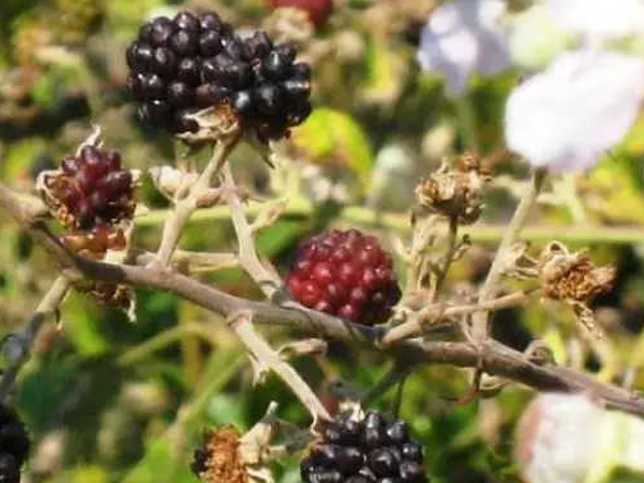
Input: What's the physical length of the plant twig at 248,242? Give it in mm. Format: JSON
Output: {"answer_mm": 17}
Input: What's the straight distance from the plant twig at 248,242 over to the dried flower head at 235,464? Give it in mm. Format: JSON
Output: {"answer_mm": 28}
